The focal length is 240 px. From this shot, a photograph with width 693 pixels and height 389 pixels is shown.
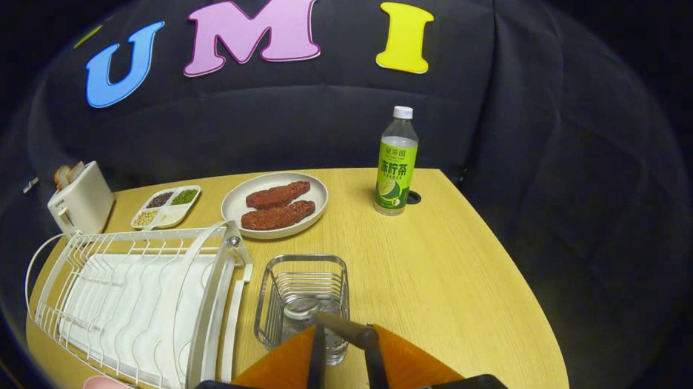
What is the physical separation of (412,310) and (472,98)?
768mm

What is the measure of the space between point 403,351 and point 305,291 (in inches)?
7.15

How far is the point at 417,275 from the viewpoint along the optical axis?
11.71 inches

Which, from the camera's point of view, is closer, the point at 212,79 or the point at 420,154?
the point at 212,79

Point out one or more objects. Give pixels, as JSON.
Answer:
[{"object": "white dish rack", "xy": [138, 304]}, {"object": "wire basket", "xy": [303, 298]}, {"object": "spoon", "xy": [345, 330]}]

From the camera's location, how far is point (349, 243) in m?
0.362

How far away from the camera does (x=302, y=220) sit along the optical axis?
416 millimetres

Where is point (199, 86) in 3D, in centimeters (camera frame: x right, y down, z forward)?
(-38.5, -35.9, 50.4)

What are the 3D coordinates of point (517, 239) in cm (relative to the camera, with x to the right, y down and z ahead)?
(55.7, 13.9, 63.2)

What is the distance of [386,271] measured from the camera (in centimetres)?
30.7

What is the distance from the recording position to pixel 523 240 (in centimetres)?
60.9

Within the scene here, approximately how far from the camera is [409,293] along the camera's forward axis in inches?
10.68

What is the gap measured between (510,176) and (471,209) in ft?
1.228

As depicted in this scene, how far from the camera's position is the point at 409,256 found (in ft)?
1.089

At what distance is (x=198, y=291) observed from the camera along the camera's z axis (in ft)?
0.838

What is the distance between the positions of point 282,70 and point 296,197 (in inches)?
15.53

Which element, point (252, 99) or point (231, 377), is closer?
point (231, 377)

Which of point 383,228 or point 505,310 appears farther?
point 383,228
